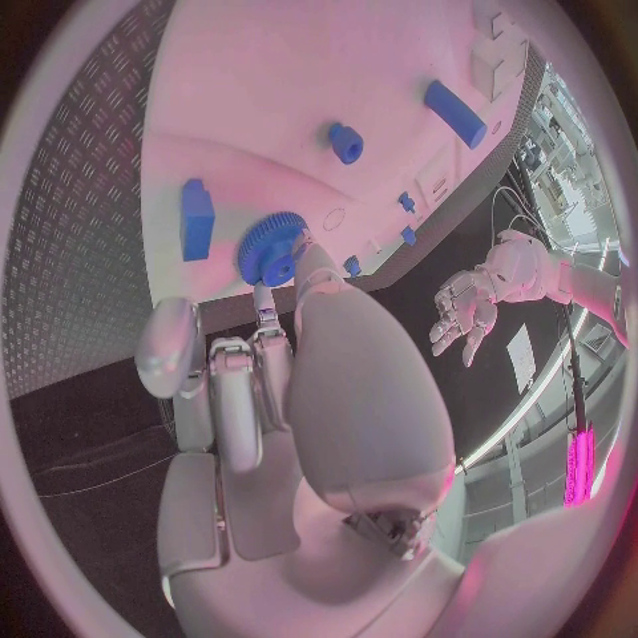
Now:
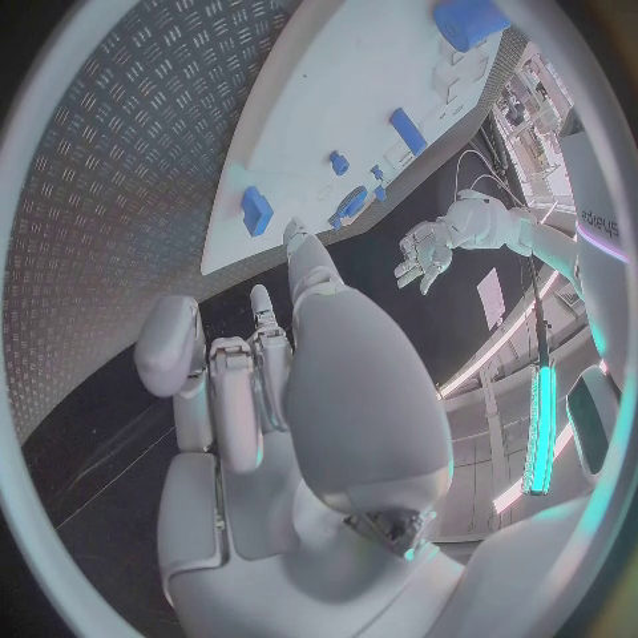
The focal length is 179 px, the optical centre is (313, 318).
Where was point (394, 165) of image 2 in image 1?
[426, 198]
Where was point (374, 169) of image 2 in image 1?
[402, 197]
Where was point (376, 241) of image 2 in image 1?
[401, 297]
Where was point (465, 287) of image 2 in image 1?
[495, 348]
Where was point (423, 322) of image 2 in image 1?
[448, 387]
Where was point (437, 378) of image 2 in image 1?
[461, 449]
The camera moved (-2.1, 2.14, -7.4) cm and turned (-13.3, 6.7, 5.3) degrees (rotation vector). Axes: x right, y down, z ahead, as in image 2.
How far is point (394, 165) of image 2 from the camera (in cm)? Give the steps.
Match in image 1: (426, 198)
Lens distortion: too large to triangulate
Depth by eye ≈ 24.7 cm
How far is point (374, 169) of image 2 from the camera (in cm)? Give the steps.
Match in image 1: (402, 197)
Lens distortion: too large to triangulate
Depth by eye ≈ 22.3 cm
